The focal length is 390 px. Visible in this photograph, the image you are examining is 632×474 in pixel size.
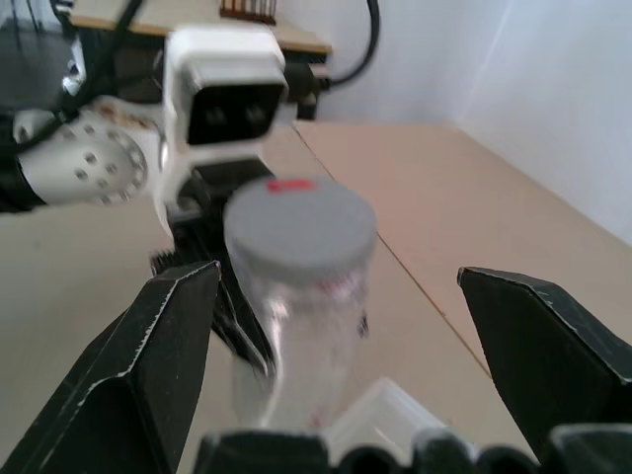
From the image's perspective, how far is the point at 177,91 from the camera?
0.516ft

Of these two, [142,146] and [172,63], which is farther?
[142,146]

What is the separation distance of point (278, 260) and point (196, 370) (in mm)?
37

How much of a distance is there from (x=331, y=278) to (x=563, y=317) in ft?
0.189

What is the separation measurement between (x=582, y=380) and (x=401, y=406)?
21.6 centimetres

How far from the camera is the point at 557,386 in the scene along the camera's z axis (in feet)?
0.225

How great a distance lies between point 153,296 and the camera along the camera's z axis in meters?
0.073

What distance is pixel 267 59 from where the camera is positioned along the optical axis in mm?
162

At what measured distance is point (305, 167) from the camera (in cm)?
58.6

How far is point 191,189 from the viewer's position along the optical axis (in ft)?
0.606

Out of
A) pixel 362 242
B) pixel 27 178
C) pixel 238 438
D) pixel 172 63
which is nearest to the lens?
pixel 238 438

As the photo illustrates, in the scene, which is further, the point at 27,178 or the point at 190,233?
the point at 27,178

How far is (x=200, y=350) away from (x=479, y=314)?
2.62 inches

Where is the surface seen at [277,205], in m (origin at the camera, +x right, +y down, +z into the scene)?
(-0.011, -0.010, 0.127)

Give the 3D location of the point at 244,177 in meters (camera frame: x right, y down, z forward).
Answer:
(-0.031, -0.028, 0.183)

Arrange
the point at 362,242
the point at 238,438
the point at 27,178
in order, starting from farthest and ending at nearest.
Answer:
the point at 27,178
the point at 362,242
the point at 238,438

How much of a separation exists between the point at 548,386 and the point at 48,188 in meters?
0.261

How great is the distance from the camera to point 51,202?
0.786ft

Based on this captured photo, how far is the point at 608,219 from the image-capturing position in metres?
0.602

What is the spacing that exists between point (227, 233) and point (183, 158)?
7.8 centimetres

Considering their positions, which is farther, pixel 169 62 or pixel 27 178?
pixel 27 178

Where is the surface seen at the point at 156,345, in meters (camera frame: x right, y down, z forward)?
(-0.026, 0.018, 0.065)

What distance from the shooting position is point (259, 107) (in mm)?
172
